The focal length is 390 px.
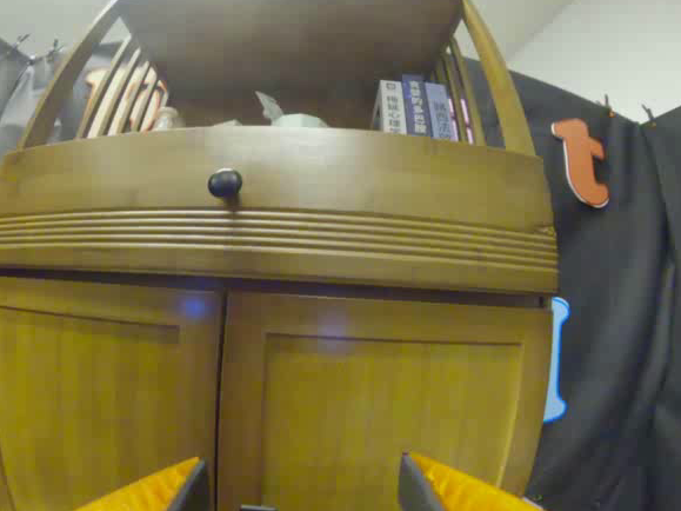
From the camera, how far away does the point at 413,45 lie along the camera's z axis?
69.4 centimetres

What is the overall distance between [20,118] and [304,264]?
95.1cm

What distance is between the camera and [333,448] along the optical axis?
0.827 feet

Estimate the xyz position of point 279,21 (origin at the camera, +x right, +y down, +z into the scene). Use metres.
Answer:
(-0.105, -0.553, 0.630)

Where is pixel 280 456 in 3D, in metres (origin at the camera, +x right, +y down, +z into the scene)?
(-0.043, 0.173, 0.247)

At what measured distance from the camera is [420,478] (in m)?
0.116

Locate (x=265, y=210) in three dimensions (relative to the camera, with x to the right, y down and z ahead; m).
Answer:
(-0.060, -0.042, 0.298)

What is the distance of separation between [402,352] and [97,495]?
310 mm

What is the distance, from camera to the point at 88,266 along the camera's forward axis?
10.58 inches

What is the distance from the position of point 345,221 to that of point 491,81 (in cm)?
36.7

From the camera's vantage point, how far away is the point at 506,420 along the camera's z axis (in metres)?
0.265

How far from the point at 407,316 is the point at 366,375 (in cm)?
6.0

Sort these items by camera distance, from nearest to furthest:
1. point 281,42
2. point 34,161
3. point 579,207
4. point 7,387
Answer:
1. point 7,387
2. point 34,161
3. point 281,42
4. point 579,207

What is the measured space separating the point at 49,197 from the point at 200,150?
162mm

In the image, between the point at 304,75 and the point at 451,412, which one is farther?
the point at 304,75

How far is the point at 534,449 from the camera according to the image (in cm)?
25.7

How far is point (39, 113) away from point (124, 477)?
503 mm

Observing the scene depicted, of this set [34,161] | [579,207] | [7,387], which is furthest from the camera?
[579,207]

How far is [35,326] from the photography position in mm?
252

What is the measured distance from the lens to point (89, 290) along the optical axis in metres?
0.269

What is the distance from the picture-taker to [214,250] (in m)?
0.282

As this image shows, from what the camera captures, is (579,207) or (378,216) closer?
(378,216)

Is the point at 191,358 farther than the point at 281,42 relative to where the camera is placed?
No
